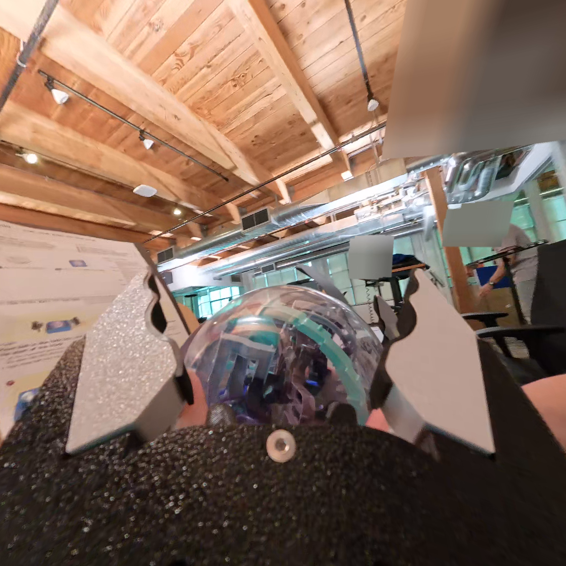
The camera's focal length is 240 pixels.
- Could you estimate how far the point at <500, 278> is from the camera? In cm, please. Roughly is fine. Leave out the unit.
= 203
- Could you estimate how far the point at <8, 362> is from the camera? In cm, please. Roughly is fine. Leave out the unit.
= 31
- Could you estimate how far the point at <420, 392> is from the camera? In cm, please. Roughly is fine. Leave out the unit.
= 6
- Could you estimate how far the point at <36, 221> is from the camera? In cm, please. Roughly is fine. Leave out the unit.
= 426
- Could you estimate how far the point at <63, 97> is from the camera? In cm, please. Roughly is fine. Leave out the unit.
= 224
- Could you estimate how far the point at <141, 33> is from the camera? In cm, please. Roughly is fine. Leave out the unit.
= 202
